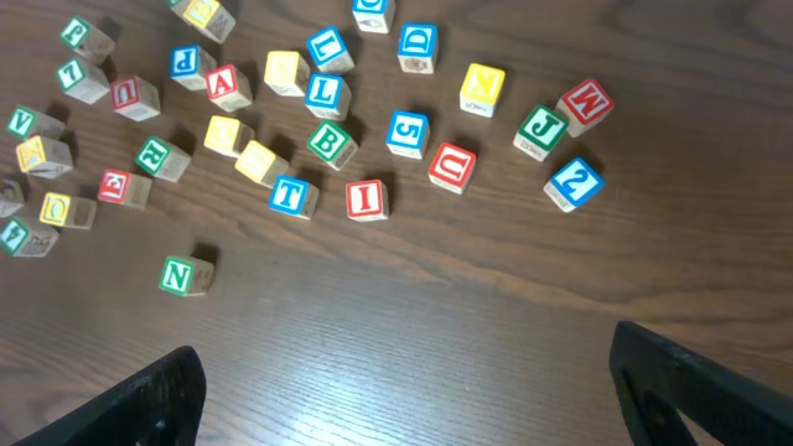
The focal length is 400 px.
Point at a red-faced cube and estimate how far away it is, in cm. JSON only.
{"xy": [367, 192], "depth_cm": 33.4}
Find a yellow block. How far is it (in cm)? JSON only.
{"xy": [483, 84], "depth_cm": 32.8}
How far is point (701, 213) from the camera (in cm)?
31.7
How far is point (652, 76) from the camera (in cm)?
33.7
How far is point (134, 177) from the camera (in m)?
0.385
